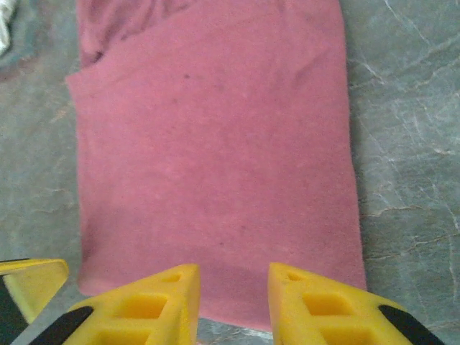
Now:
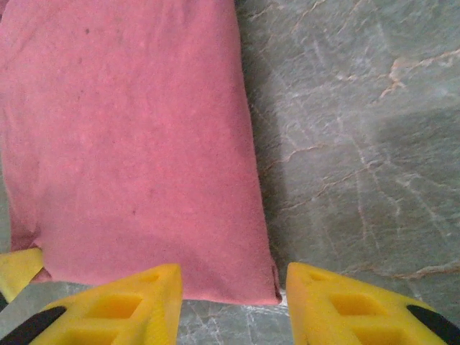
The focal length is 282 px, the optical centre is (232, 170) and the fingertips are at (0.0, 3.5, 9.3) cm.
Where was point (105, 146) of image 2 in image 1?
[194, 180]
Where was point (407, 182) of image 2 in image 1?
out of view
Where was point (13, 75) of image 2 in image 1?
[99, 104]
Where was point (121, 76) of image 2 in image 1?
[218, 120]
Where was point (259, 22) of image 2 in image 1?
[359, 92]
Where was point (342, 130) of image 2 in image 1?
[437, 196]
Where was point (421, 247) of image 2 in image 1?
out of view
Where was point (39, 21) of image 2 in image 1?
[140, 63]
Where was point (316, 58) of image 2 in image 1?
[415, 131]
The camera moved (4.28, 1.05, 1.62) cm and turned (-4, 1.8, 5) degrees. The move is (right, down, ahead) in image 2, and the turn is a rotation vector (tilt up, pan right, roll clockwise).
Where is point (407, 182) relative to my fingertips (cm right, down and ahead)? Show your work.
Match in image 1: out of view, so can't triangulate
Depth by eye ≈ 9.7 cm
Right of the camera = (x − centre x) × depth / focal length = (407 − 232) × 9.7 / 282 = 6.0 cm
Down from the camera = (y − centre y) × depth / focal length = (182 − 170) × 9.7 / 282 = 0.4 cm
From the fingertips = (right, down, depth) − fingertips = (6.0, 0.4, 9.7) − (0.0, 3.5, 9.3) = (6.0, -3.1, 0.4) cm
Would closing now pinch that exact spot? no
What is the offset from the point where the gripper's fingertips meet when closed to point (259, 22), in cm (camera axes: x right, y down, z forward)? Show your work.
Match in image 1: (359, 92)
Lens distortion: small
Without the rotation = (359, 92) rotated by (4, -1.8, -5) degrees = (343, 61)
Disparity in x = 343 − 259 = 84 px
Pixels from centre = 343 − 232 = 111 px
Depth = (focal length × move right − pixels from centre × move ahead) / disparity = (282 × 4.28 − 111 × 1.62) / 84 = (1206.96 − 179.82) / 84 = 1027.14 / 84 = 12.2 cm
Right of the camera = (x − centre x) × depth / focal length = (259 − 232) × 12.2 / 282 = 1.2 cm
Down from the camera = (y − centre y) × depth / focal length = (22 − 170) × 12.2 / 282 = -6.4 cm
From the fingertips = (right, down, depth) − fingertips = (1.2, -6.4, 12.2) − (0.0, 3.5, 9.3) = (1.2, -9.9, 2.9) cm
Would closing now pinch that exact spot? no
